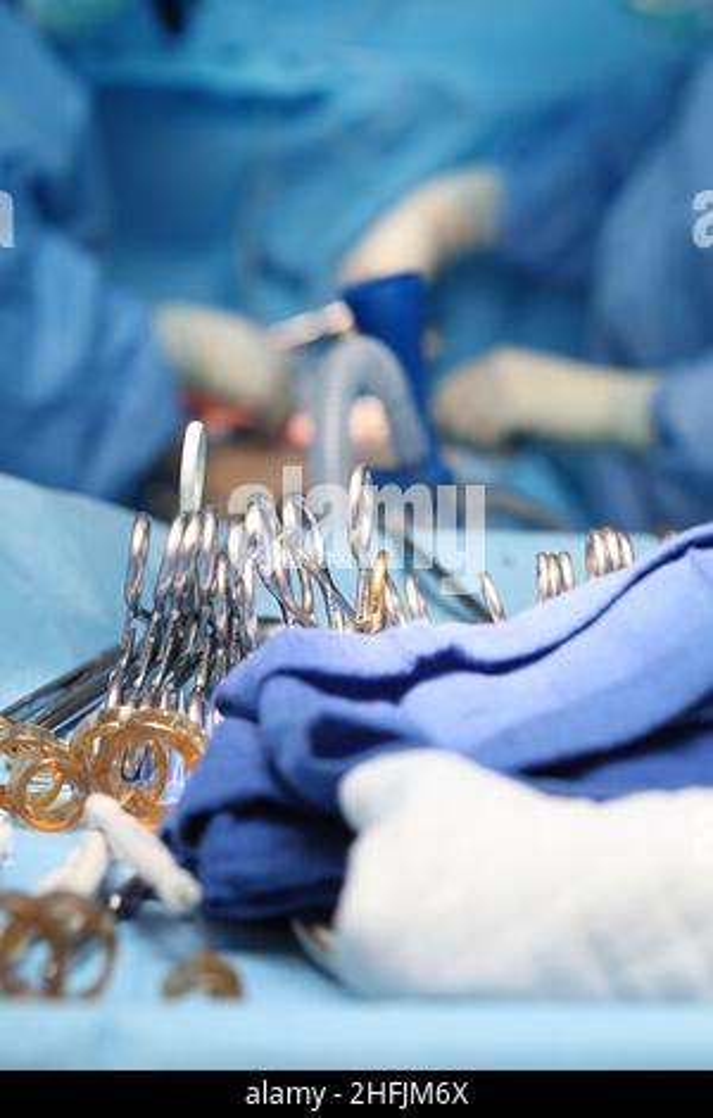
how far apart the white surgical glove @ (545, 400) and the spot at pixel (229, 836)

1.25 metres

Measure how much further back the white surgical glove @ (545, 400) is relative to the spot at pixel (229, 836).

1.18 metres

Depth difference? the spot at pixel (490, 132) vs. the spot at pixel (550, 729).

1.31 metres

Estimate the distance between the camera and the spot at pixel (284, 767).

1.29 metres

